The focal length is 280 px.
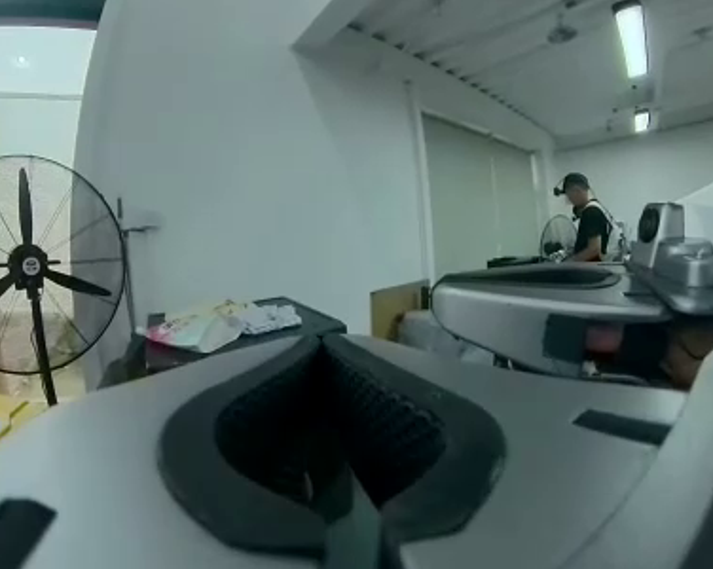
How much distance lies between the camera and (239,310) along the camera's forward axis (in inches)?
39.48

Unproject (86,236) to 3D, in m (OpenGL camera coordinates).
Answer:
(-1.041, 0.121, -0.820)

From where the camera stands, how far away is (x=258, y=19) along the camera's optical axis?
114.1 cm

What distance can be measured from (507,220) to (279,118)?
10.986ft

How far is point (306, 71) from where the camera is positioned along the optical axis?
1.410 m

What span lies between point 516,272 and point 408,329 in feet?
6.417

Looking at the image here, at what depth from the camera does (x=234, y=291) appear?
1384mm

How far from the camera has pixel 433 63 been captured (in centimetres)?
205.8

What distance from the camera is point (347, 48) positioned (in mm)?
1531

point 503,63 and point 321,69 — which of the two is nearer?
point 321,69

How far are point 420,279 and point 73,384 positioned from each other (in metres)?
2.313

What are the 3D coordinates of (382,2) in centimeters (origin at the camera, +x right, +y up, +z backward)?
(24.1, 175.0, -126.5)

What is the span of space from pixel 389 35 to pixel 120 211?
84.92 inches

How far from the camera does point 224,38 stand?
1059 millimetres

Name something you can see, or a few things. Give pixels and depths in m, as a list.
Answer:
- machine (566, 300): 0.114 m

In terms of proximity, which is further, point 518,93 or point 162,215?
point 518,93

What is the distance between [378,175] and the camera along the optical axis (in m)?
1.899

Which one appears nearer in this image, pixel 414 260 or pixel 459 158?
pixel 414 260
